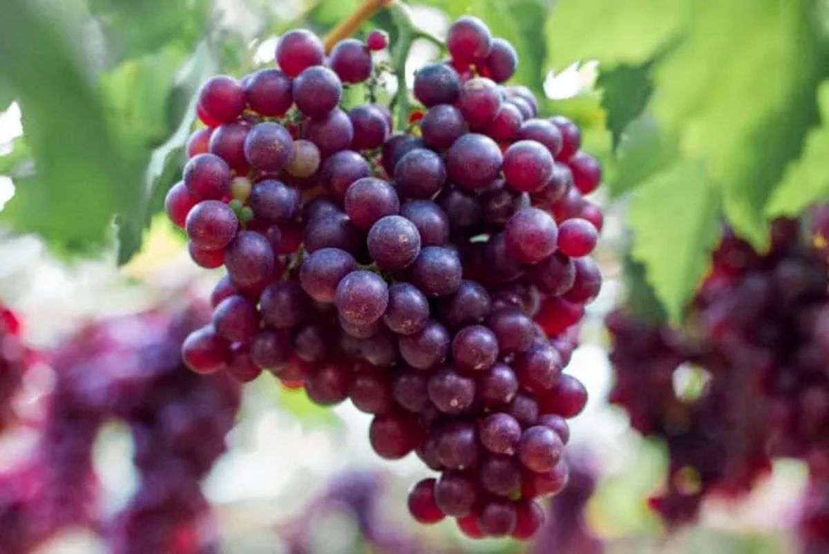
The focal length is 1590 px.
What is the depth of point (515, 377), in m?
0.498
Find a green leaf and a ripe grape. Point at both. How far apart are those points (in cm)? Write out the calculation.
Green leaf: at (164, 159), depth ≈ 54.5 cm
Ripe grape: at (473, 161), depth ≈ 50.2 cm
Offset across the image ≈ 10.5 cm
Depth offset = 54.5 − 50.2 = 4.3 cm
Total distance = √(offset across the image² + depth offset²) = √(10.5² + 4.3²) = 11.3 cm
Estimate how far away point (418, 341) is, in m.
0.485
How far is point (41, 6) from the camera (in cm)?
35.1
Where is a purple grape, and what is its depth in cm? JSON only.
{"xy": [332, 233], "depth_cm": 49.2}
